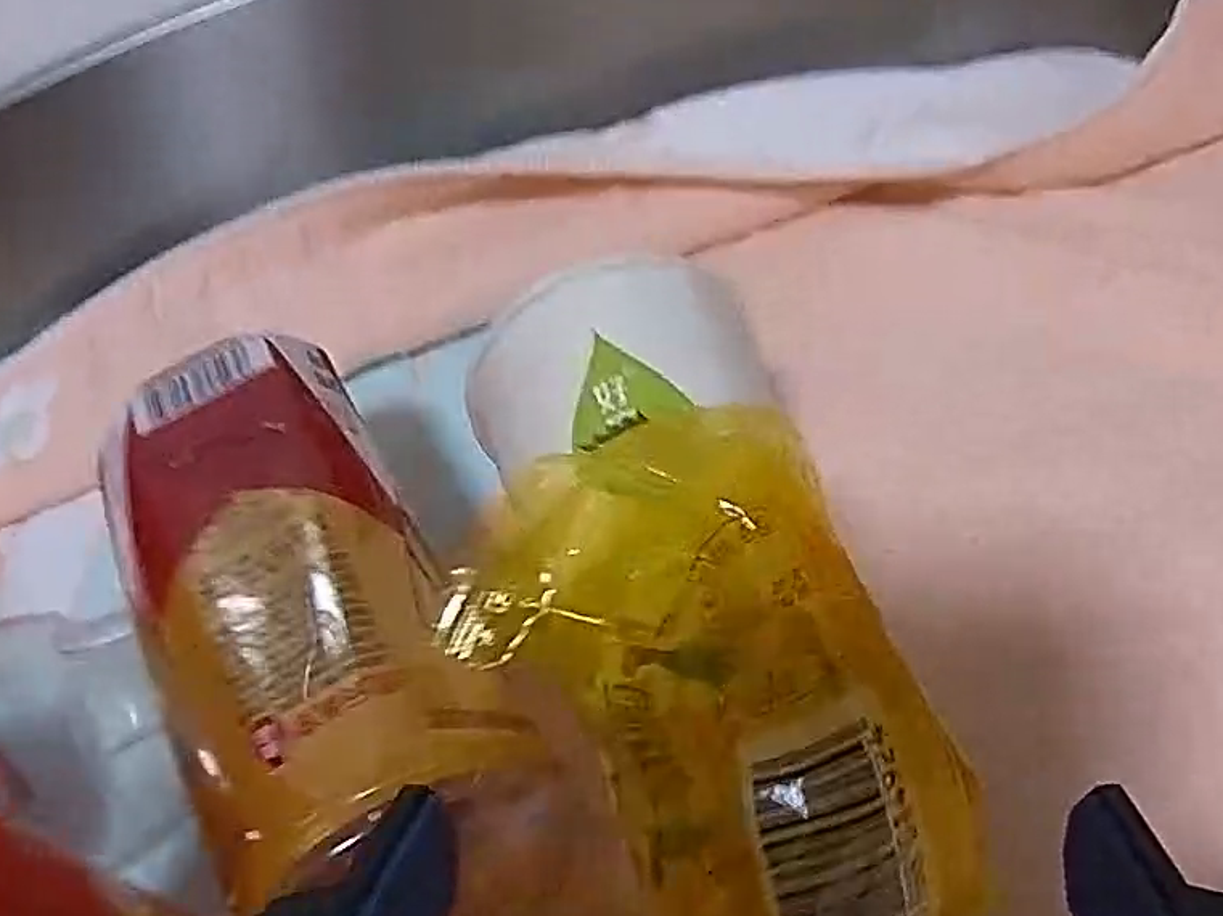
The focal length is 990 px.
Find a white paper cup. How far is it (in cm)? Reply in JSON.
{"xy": [571, 368], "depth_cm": 18.5}
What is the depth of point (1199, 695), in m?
0.199
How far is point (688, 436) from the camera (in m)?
0.139
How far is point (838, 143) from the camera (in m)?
0.313
